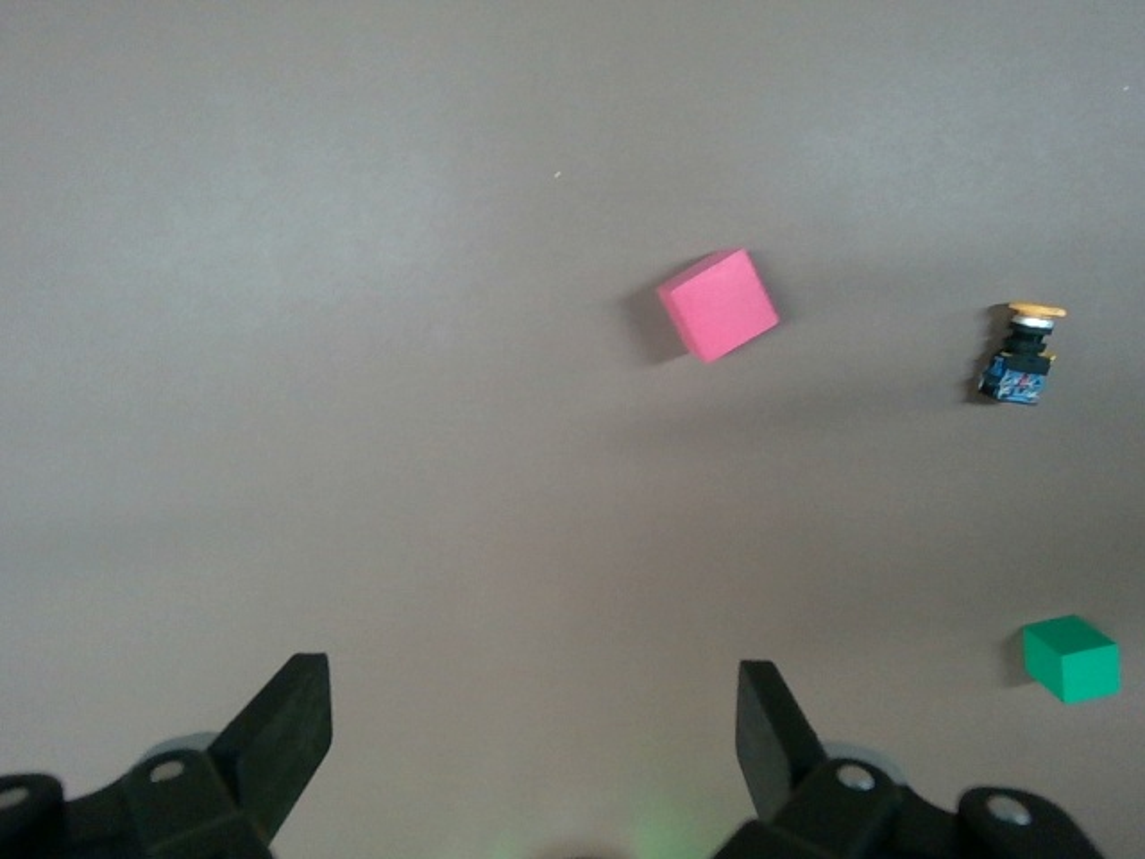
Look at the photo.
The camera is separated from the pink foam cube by 49 centimeters.
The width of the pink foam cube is 7 centimeters.
